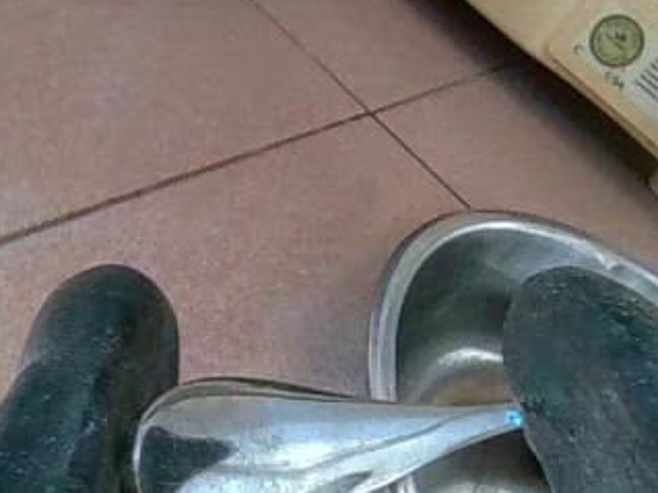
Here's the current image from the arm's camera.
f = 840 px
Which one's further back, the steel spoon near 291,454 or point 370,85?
point 370,85
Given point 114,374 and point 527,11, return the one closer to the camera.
point 114,374
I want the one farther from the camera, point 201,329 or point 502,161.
point 502,161
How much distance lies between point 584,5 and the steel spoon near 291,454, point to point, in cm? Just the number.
28.3
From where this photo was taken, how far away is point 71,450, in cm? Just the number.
6.8
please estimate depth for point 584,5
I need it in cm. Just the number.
31.9
